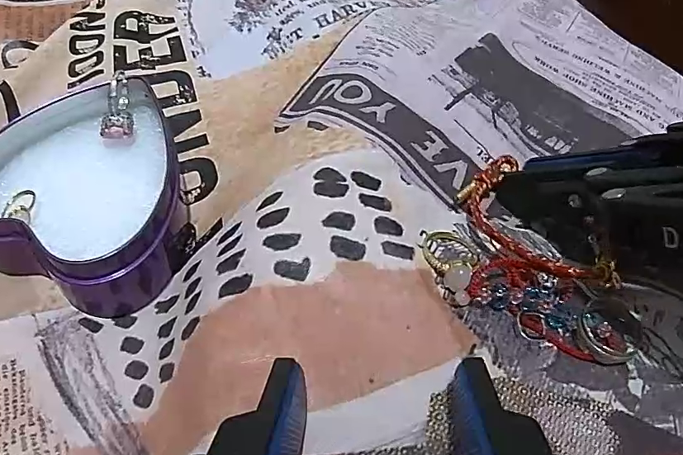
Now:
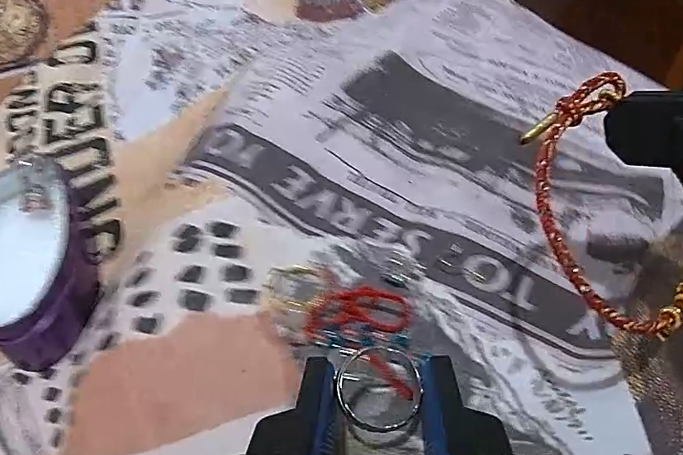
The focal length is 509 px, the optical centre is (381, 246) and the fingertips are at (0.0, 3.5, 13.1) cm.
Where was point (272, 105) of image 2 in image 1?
[396, 63]
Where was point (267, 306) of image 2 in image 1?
[425, 264]
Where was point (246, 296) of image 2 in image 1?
[402, 251]
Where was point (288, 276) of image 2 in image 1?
[436, 239]
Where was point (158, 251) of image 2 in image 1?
[296, 192]
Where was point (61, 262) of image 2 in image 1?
[161, 193]
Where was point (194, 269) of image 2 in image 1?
[341, 216]
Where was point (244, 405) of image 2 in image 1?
[416, 363]
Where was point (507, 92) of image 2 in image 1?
[594, 87]
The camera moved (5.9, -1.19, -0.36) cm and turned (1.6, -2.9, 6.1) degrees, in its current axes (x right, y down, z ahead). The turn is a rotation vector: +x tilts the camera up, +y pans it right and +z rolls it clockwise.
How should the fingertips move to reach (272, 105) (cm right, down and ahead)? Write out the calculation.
Same point in image 1: (396, 63)
Lens distortion: small
Corrected for the turn = (396, 63) rotated by (-1.6, 2.9, -6.1) degrees = (403, 77)
Parallax in x = 403 - 272 = 131 px
Pixels from centre = 403 - 381 = 22 px
Depth = (focal length · move right - pixels from centre · move ahead) / parallax = (509 · 5.9 - 22 · (-0.36)) / 131 = (3003.1 - (-7.92)) / 131 = 3011.02 / 131 = 23.0 cm
Right of the camera ≈ -5.1 cm
Down from the camera ≈ -6.6 cm
From the fingertips = (right, down, depth) - fingertips = (-5.1, -6.6, 23.0) - (0.0, 3.5, 13.1) = (-5.1, -10.1, 9.9) cm
If I closed now, would that point be between the fingertips? no
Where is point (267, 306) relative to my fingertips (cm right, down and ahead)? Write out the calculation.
Same point in image 1: (425, 264)
Lens distortion: small
Corrected for the turn = (425, 264) rotated by (-1.6, 2.9, -6.1) degrees = (454, 272)
Parallax in x = 454 - 267 = 187 px
Pixels from centre = 454 - 381 = 73 px
Depth = (focal length · move right - pixels from centre · move ahead) / parallax = (509 · 5.9 - 73 · (-0.36)) / 187 = (3003.1 - (-26.28)) / 187 = 3029.38 / 187 = 16.2 cm
Right of the camera = (x - centre x) · depth / focal length = (267 - 381) · 16.2 / 509 = -3.6 cm
Down from the camera = (y - centre y) · depth / focal length = (306 - 246) · 16.2 / 509 = 1.9 cm
From the fingertips = (right, down, depth) - fingertips = (-3.6, 1.9, 16.2) - (0.0, 3.5, 13.1) = (-3.6, -1.6, 3.1) cm
If I closed now, would that point be between the fingertips? no
